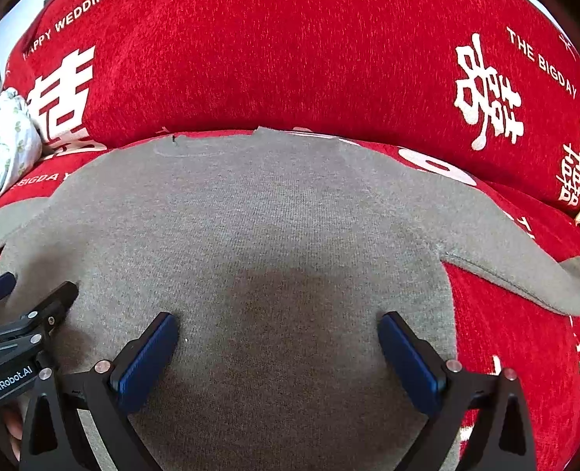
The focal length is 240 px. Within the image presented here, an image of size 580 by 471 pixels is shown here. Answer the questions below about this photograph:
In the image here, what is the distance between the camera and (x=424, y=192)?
0.665 ft

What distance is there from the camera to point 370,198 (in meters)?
0.186

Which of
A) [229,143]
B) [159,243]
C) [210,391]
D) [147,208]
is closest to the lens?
[210,391]

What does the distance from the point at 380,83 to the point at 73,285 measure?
1.264 feet

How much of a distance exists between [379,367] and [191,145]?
1.019 ft

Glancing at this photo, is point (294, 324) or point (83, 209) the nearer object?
point (294, 324)

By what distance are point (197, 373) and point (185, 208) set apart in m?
0.121

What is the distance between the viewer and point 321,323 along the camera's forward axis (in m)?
0.107

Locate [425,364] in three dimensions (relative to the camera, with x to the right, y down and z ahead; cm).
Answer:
(4.8, 4.4, 6.5)

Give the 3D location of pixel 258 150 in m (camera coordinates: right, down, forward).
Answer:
(-0.035, -0.094, 0.253)

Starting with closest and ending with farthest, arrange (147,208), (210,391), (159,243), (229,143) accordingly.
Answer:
(210,391) → (159,243) → (147,208) → (229,143)

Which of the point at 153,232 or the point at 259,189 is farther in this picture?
the point at 259,189

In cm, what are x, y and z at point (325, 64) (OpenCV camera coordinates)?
(5.0, -22.7, 25.6)

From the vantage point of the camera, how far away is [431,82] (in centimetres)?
24.1

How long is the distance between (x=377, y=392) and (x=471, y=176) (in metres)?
0.396

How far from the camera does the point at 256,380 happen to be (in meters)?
0.086

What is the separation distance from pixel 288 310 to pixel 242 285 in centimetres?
2.8

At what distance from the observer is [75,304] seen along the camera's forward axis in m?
0.098

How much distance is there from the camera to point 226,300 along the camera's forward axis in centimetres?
11.4

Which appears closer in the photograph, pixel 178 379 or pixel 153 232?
pixel 178 379

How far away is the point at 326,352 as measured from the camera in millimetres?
97

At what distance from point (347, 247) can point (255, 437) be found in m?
0.114

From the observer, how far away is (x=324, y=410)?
0.078 meters
